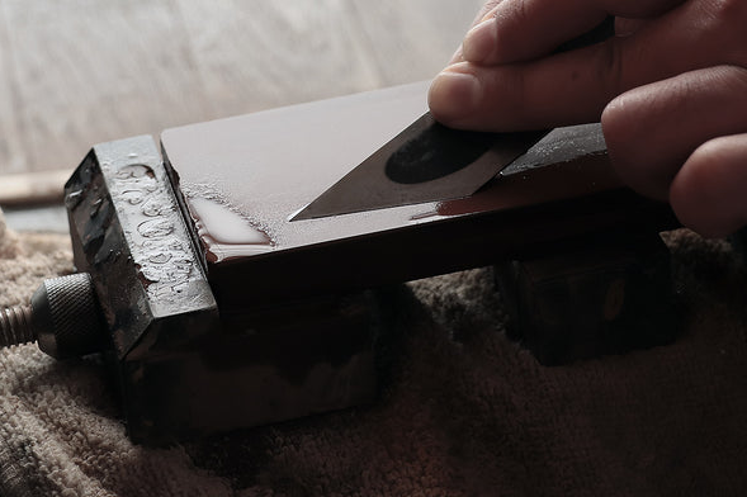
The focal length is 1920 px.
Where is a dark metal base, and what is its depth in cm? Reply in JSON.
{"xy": [592, 299], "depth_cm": 57.9}
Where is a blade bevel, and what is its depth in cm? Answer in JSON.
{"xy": [422, 170], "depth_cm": 57.4}
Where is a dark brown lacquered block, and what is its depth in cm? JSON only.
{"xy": [391, 240], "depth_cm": 55.8}
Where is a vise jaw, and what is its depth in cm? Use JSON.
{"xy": [187, 316], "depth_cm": 54.7}
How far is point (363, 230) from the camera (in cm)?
55.6
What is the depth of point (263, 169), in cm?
58.7
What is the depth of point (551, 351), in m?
0.58
